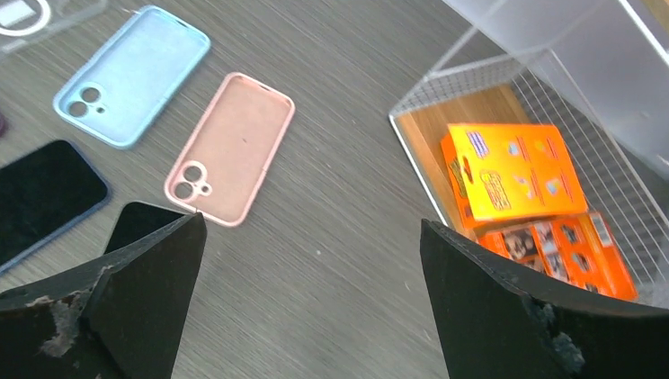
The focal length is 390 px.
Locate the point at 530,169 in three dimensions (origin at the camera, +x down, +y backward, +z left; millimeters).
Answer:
(-21, -419, -207)

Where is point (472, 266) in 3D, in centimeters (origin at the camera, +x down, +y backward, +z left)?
(1.9, -10.1, -3.5)

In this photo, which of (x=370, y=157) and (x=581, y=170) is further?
(x=581, y=170)

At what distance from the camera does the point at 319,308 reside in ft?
1.16

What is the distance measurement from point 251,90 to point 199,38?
0.260 ft

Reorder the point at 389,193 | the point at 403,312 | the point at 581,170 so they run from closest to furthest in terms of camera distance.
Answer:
the point at 403,312
the point at 389,193
the point at 581,170

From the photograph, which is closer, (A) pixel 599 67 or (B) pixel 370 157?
(B) pixel 370 157

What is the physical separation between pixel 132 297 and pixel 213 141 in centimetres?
29.2

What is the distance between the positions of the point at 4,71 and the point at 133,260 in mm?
356

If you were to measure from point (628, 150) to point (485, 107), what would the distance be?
27.1cm

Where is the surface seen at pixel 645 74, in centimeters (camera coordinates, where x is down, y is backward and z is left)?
(-15.3, -52.4, -41.0)

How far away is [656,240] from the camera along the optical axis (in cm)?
51.7

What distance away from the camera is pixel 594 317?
58 mm

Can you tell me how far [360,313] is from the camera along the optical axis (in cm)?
36.4

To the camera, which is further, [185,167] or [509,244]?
[509,244]

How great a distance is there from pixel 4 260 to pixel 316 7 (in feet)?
1.33

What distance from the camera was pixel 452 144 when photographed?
16.72 inches

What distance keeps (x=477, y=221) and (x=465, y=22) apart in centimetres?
31.3

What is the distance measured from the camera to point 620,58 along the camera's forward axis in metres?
0.52

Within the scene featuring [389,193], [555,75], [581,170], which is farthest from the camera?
[555,75]

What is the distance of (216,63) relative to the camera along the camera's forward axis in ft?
1.31

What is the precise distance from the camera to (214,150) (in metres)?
0.36

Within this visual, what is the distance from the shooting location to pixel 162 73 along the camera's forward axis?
0.37m
